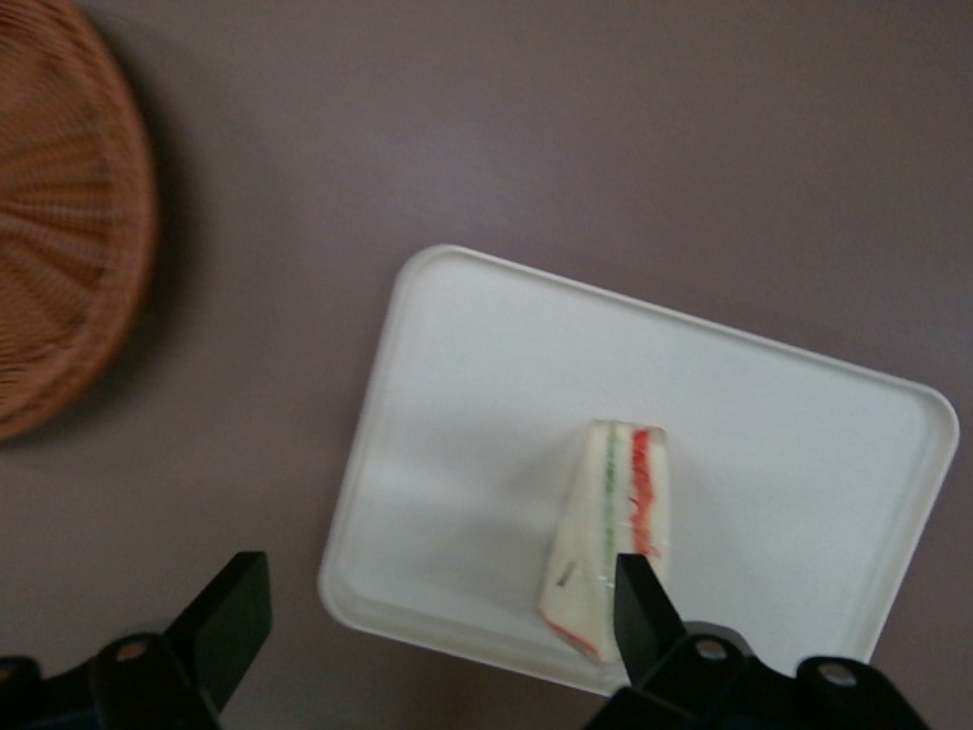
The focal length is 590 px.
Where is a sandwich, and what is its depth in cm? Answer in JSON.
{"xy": [618, 519], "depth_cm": 34.6}
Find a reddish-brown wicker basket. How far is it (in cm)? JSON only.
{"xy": [61, 230], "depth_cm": 36.2}
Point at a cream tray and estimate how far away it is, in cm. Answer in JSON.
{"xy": [487, 394], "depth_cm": 38.7}
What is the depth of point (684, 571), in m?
0.40
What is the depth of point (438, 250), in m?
0.37
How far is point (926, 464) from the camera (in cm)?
39.2
